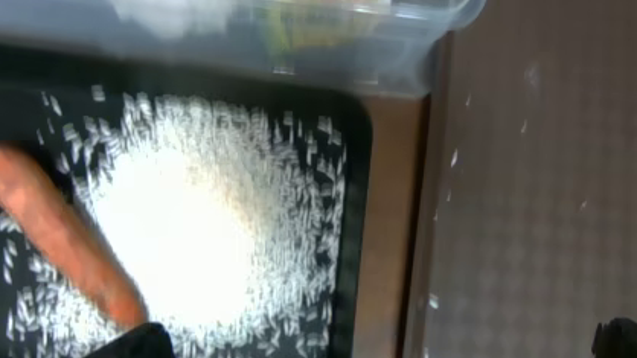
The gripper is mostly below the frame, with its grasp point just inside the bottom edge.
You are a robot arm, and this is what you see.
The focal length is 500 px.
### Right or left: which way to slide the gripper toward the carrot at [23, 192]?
left

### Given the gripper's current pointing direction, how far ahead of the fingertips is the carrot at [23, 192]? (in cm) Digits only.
15.8

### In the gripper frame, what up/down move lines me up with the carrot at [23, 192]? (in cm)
down by 5.3

